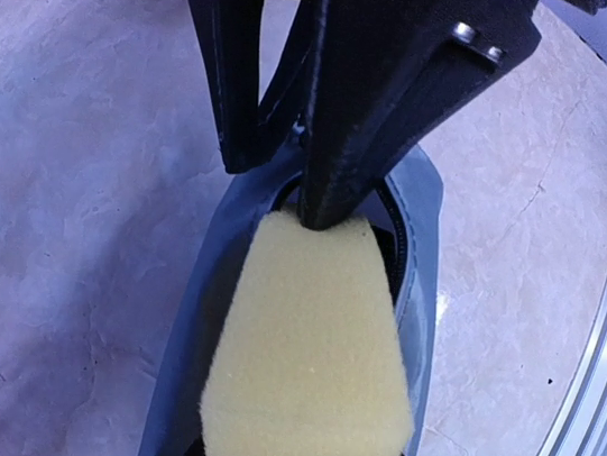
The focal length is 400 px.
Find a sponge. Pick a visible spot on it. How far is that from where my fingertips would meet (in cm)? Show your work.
Where the fingertips would meet: pixel (292, 454), depth: about 9.4 cm
Sponge: pixel (306, 422), depth: about 5.4 cm
Ahead = object depth - fingertip depth = 5.4 - 9.4 = -4.0 cm
Right of the fingertips: about 0.2 cm
Down from the fingertips: about -2.7 cm
Total distance = sqrt(ahead^2 + right^2 + down^2) = sqrt((-4.0)^2 + 0.2^2 + (-2.7)^2) = 4.8 cm
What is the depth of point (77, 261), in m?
0.190
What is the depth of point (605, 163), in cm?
26.7
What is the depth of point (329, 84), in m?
0.067
